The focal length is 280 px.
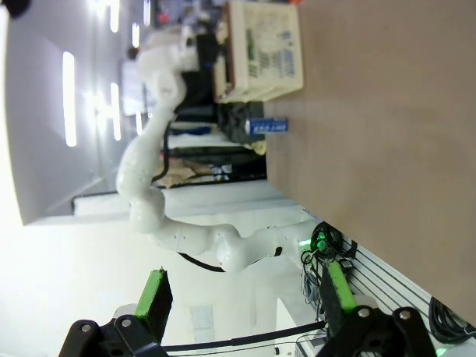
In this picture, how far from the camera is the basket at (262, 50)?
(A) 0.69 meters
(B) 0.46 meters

A

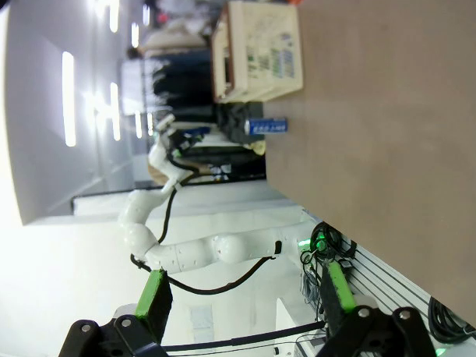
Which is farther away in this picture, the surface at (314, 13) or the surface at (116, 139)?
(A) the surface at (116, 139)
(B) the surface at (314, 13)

A

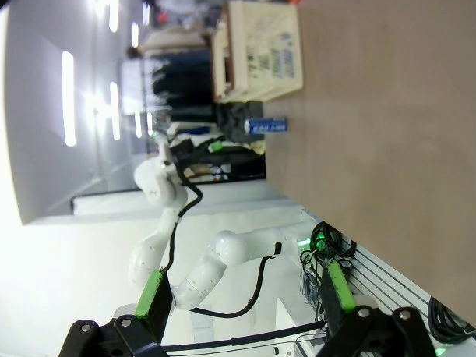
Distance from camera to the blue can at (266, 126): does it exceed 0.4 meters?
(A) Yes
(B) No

A

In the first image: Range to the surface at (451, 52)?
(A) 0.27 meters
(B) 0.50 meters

A

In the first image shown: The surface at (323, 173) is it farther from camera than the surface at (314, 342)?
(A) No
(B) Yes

A

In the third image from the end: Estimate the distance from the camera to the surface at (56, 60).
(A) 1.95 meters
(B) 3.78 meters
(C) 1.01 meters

A

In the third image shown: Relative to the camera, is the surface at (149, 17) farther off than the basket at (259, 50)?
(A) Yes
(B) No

A

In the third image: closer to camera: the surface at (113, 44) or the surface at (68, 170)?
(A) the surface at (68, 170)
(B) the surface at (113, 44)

A

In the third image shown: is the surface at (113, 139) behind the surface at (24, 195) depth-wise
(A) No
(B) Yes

B

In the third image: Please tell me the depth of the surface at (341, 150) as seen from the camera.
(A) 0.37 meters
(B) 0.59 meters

B

